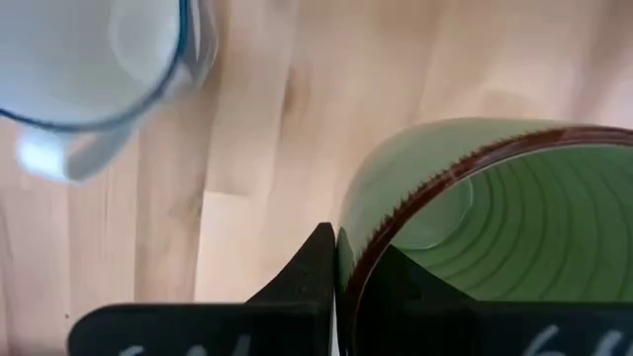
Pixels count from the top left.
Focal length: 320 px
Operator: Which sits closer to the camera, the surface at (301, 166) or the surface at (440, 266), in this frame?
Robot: The surface at (440, 266) is closest.
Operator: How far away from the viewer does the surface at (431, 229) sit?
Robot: Roughly 0.145 m.
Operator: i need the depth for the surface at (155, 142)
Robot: That's 0.214 m.
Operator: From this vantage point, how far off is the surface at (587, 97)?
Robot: About 0.235 m.
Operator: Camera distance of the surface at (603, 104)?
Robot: The surface at (603, 104) sits about 0.238 m away.
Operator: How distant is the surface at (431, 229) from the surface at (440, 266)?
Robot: They're about 0.017 m apart.
